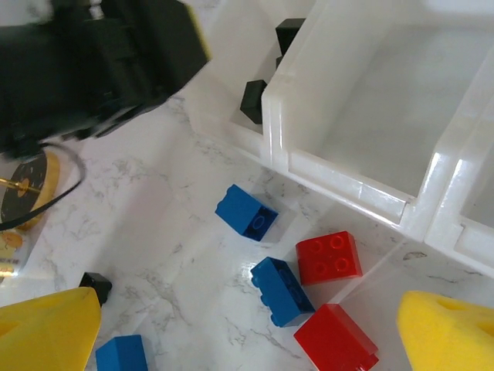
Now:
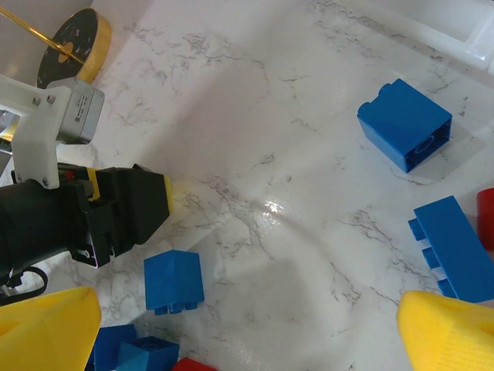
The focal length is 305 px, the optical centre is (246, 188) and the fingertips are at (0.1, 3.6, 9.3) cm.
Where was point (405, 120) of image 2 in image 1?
[240, 211]
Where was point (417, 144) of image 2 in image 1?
[248, 224]
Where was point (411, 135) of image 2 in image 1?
[245, 219]
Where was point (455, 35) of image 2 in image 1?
[254, 153]
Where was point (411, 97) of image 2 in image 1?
[241, 195]
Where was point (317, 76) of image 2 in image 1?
[201, 181]
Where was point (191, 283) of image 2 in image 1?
[135, 360]
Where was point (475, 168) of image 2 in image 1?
[294, 230]
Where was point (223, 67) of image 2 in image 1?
[141, 183]
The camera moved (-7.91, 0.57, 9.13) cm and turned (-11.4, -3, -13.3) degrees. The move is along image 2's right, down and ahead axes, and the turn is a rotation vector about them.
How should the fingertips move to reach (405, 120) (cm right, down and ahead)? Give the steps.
Same point in image 1: (240, 211)
Lens distortion: small
Without the rotation = (240, 211) rotated by (11.4, 3, 13.3) degrees = (258, 150)
Shift in x = 258 - 405 = -147 px
Pixels from centre = 258 - 246 = 12 px
Depth = (focal length * move right - pixels from centre * move ahead) / shift = (305 * (-7.91) - 12 * 9.13) / (-147) = (-2412.55 - 109.56) / (-147) = -2522.11 / (-147) = 17.2 cm
Right of the camera = (x - centre x) * depth / focal length = (405 - 246) * 17.2 / 305 = 9.0 cm
Down from the camera = (y - centre y) * depth / focal length = (120 - 188) * 17.2 / 305 = -3.8 cm
Offset = (right, down, depth) - fingertips = (9.0, -3.8, 17.2) - (0.1, 3.6, 9.3) = (8.9, -7.4, 7.9) cm
Would the fingertips close on that exact spot? no
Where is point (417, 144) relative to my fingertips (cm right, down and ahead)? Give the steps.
Same point in image 1: (248, 224)
Lens distortion: small
Without the rotation = (248, 224) rotated by (11.4, 3, 13.3) degrees = (263, 165)
Shift in x = 263 - 417 = -154 px
Pixels from centre = 263 - 246 = 17 px
Depth = (focal length * move right - pixels from centre * move ahead) / shift = (305 * (-7.91) - 17 * 9.13) / (-154) = (-2412.55 - 155.21) / (-154) = -2567.76 / (-154) = 16.7 cm
Right of the camera = (x - centre x) * depth / focal length = (417 - 246) * 16.7 / 305 = 9.4 cm
Down from the camera = (y - centre y) * depth / focal length = (144 - 188) * 16.7 / 305 = -2.4 cm
Offset = (right, down, depth) - fingertips = (9.4, -2.4, 16.7) - (0.1, 3.6, 9.3) = (9.3, -6.0, 7.4) cm
Would the fingertips close on that exact spot? no
